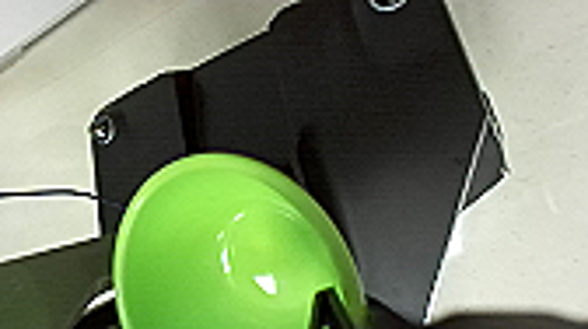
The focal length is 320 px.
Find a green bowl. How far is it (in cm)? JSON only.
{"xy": [232, 250], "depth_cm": 18.0}
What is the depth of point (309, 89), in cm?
43.8
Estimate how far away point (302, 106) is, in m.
0.437
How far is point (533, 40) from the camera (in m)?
0.585
